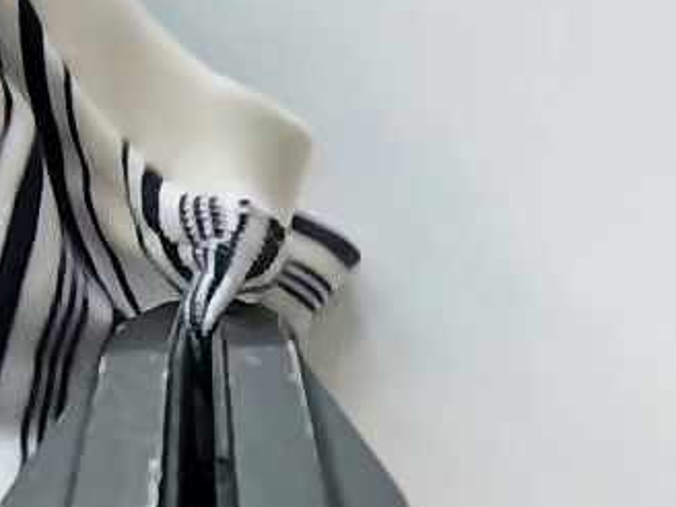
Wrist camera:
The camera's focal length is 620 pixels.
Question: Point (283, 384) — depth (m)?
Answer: 0.069 m or so.

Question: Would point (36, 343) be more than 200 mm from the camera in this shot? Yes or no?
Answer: No.

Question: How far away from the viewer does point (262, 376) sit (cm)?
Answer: 6.9 cm or so.

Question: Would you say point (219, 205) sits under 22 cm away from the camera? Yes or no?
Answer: Yes.

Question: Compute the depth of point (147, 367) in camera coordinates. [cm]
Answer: Looks like 6.9 cm.

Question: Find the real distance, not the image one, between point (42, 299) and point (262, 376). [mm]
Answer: That's roughly 45 mm.

